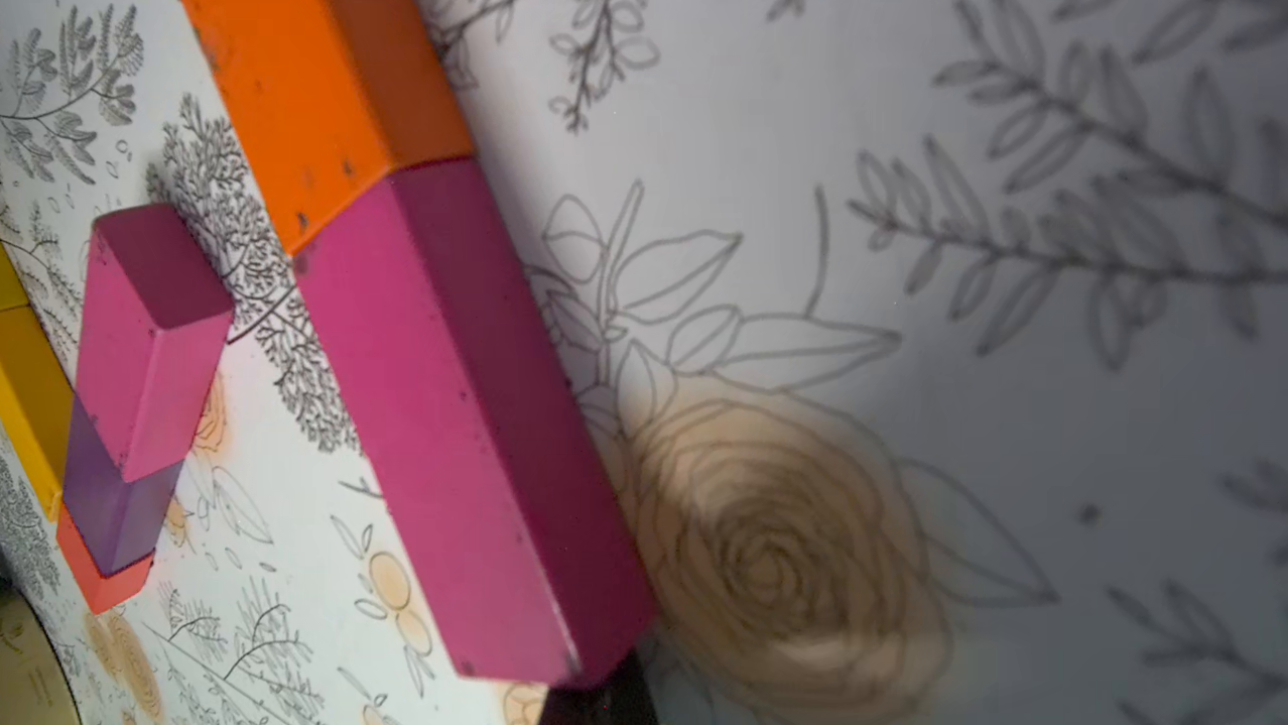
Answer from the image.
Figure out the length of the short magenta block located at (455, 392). around 5.9 cm
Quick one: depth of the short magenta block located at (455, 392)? around 7.8 cm
